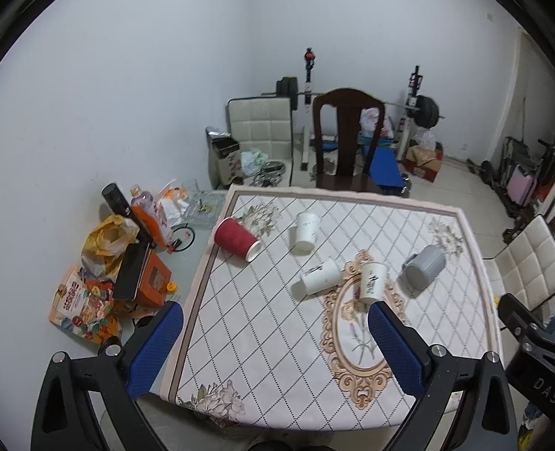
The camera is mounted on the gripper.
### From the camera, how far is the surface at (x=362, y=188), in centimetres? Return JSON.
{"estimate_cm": 129.7}

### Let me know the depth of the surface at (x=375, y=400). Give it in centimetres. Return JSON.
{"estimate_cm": 33.9}

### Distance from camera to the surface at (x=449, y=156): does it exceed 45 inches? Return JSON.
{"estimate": true}

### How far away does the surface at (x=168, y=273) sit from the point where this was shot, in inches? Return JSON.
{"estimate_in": 22.2}

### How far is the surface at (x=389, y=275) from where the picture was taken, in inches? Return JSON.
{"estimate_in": 21.3}

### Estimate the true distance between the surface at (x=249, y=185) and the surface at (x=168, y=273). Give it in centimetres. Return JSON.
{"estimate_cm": 81.0}

